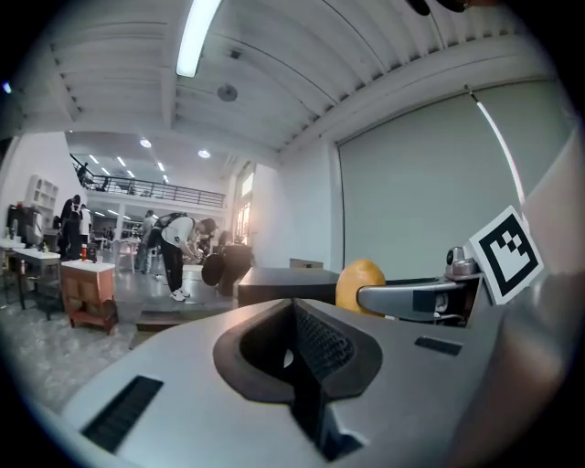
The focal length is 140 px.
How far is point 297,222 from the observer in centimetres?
211.0

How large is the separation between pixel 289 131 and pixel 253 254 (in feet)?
9.065

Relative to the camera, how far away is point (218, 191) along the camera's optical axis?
6748 millimetres

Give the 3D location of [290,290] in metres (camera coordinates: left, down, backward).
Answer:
(0.007, 0.178, -0.401)

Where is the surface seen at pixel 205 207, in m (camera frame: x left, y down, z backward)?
(4.434, -1.202, -6.332)

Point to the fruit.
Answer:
(361, 279)

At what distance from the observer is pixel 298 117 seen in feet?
5.881

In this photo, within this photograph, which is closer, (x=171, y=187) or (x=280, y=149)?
(x=280, y=149)

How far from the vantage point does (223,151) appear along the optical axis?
2.099 meters

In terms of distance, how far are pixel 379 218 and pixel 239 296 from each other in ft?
5.080

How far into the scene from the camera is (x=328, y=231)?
63.75 inches

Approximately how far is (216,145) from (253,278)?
2.442 metres

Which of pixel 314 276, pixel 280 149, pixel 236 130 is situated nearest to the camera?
pixel 314 276

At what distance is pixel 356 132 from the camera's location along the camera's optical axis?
5.356ft

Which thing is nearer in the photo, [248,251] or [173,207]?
[248,251]

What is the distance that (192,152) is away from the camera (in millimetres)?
4947

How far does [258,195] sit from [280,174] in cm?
103.1

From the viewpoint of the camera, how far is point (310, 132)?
6.341ft
